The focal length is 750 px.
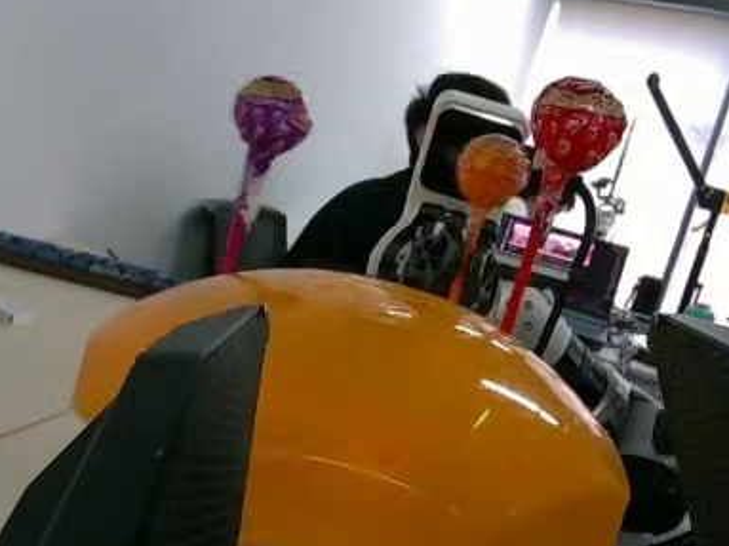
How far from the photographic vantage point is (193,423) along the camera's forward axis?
7.2cm

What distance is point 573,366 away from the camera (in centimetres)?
39.5

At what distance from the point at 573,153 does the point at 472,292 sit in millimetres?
103

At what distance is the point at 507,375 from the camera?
0.165 meters

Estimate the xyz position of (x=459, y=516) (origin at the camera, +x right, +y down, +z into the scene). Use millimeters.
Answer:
(17, 44, 133)

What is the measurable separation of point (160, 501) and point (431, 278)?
0.833ft

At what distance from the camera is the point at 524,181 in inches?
9.12

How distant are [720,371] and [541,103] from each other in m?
0.146

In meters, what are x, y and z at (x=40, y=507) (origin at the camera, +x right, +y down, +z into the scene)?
(-0.027, 0.020, 0.064)

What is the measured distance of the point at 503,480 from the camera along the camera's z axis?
5.50 inches

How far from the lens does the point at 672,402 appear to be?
0.327 feet

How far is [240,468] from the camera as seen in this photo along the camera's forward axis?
0.089 m

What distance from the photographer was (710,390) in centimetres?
8.5

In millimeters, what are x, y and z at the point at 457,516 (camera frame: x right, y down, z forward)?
(16, 43, 133)

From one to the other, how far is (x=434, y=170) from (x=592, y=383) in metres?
0.151

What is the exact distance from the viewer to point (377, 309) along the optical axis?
0.173m

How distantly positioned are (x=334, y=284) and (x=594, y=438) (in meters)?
0.073
